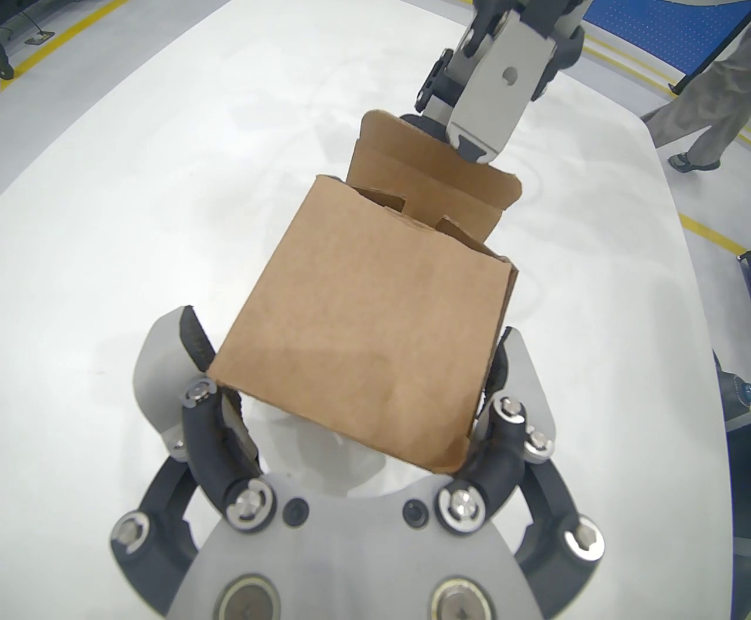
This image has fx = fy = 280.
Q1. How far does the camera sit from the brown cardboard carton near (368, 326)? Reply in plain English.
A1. The brown cardboard carton near (368, 326) sits 94 millimeters from the camera.

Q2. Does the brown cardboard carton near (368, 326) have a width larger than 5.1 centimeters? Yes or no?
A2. Yes

